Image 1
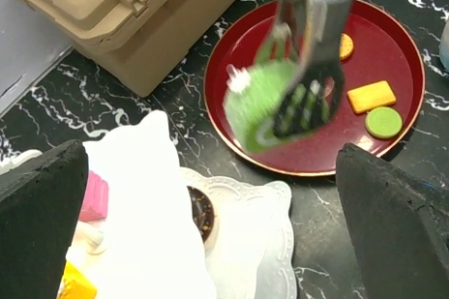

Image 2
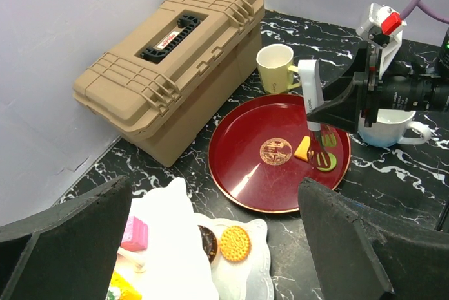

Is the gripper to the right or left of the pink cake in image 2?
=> Right
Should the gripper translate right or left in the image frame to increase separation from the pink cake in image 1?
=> Right
